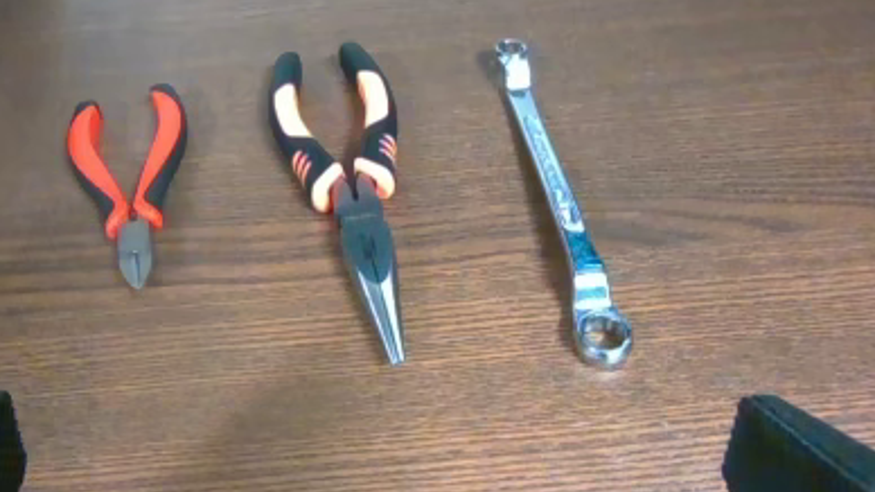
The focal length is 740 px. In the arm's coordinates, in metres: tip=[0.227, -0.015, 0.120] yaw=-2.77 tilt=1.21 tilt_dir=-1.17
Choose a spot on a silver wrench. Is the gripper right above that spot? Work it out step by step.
Silver wrench: at (551, 192)
Where the gripper would land: below the picture
Offset right in the picture ≈ 0.063 m
Offset up in the picture ≈ 0.155 m
Picture right, in the arm's axes = (cos(yaw), sin(yaw)) = (cos(-2.77), sin(-2.77)) = (-0.932, -0.363)
Picture up, in the arm's axes = (-sin(yaw), cos(yaw)) = (0.363, -0.932)
Move = offset right × picture right + offset up × picture up = 0.063 × (-0.932, -0.363) + 0.155 × (0.363, -0.932) = (-0.002, -0.167) m
Goal = tip + move = (0.227, -0.015) + (-0.002, -0.167) = (0.225, -0.182) m
Length of the move = √((-0.002)² + (-0.167)²) = 0.167 m
Lined up (within 0.02 m)? 0.167 ≥ 0.02, so no
